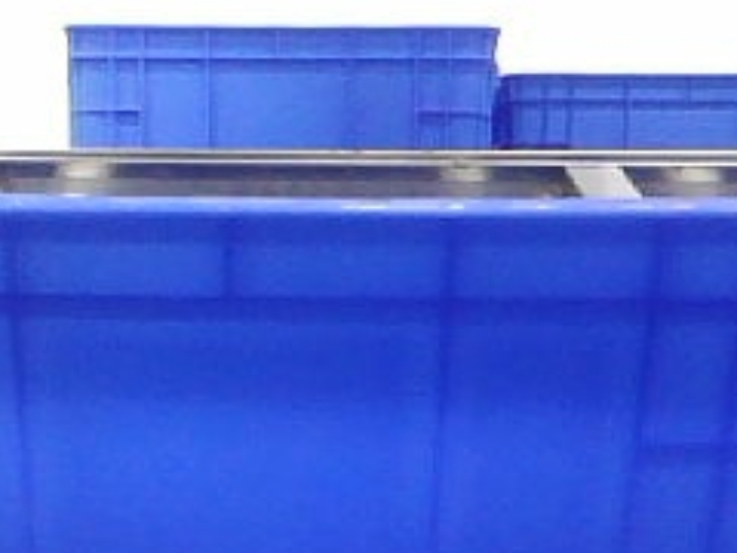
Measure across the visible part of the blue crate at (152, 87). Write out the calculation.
True size ≈ 42.2 cm
Opposite edges: (72, 86), (492, 86)
Size in the image = 492 - 72 = 420 px
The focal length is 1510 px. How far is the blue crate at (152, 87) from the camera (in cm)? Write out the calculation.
Distance = focal length * true size / size in the image = 1510 * 42.2 / 420 = 151.7 cm
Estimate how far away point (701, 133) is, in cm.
184.8
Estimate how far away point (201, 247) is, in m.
0.477
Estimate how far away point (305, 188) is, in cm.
116.0
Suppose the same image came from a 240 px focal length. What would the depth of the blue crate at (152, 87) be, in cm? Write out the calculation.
Distance = focal length * true size / size in the image = 240 * 42.2 / 420 = 24.1 cm
